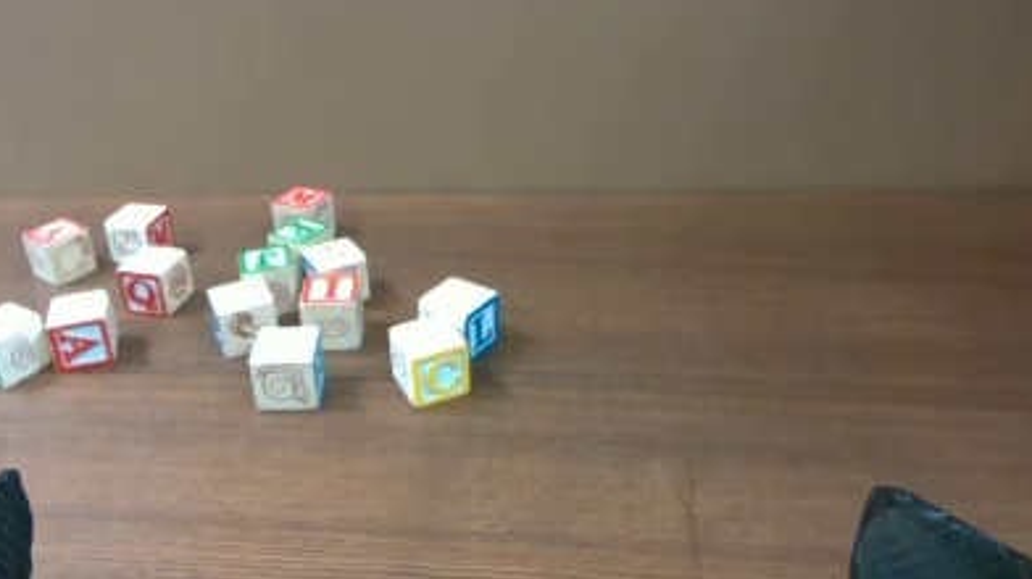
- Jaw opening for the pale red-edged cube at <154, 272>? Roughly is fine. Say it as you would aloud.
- four centimetres
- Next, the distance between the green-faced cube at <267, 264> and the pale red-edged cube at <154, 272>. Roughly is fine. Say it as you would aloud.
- seven centimetres
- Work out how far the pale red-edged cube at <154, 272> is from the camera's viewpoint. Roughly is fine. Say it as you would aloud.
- forty-nine centimetres
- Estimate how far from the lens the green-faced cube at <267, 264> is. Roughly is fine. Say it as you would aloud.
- forty-eight centimetres
